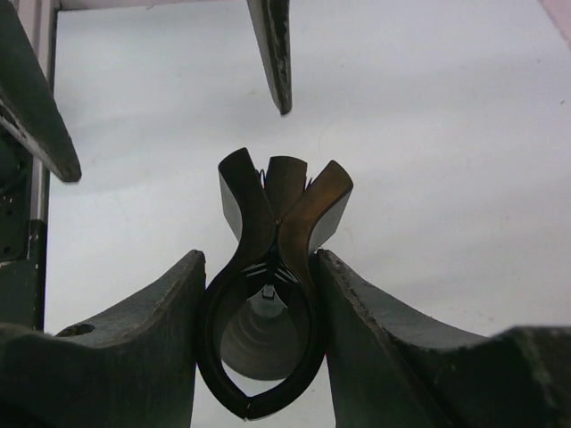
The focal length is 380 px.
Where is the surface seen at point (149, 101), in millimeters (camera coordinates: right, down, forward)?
(-165, -136, 453)

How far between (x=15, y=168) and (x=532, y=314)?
547mm

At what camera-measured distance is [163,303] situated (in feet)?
0.291

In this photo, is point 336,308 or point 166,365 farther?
point 336,308

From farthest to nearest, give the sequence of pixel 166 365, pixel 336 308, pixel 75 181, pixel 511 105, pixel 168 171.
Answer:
pixel 511 105 > pixel 168 171 > pixel 75 181 > pixel 336 308 > pixel 166 365

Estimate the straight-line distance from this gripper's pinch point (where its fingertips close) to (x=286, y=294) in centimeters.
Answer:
2.1

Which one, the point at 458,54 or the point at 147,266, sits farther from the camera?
the point at 458,54

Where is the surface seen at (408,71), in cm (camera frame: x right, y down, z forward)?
(16.1, -18.8, 51.6)

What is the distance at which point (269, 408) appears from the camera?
0.117m

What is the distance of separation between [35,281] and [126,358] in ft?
1.195

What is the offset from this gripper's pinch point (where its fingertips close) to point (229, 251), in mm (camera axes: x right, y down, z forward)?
(-48, 20, 239)

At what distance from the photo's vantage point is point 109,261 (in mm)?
369

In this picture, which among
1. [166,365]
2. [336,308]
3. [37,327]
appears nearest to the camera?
[166,365]

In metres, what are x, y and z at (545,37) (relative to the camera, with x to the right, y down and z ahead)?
(0.374, -0.255, 0.573)

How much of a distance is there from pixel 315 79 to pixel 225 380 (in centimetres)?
44.1

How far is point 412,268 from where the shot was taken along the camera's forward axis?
0.403m

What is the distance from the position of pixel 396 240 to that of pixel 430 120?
0.564 feet

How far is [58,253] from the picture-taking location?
0.367 meters

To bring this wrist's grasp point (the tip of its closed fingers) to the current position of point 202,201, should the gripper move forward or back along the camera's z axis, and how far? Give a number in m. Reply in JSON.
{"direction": "forward", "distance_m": 0.258}

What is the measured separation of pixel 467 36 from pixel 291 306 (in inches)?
22.45

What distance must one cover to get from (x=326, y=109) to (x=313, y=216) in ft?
1.185

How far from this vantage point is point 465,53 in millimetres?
541

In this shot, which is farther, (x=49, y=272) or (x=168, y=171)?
(x=168, y=171)

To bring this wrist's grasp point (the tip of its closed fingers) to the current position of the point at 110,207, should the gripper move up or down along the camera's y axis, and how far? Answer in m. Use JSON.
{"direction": "up", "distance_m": 0.025}

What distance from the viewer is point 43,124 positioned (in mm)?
134

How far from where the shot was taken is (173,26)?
1.662 feet

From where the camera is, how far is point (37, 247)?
365 millimetres
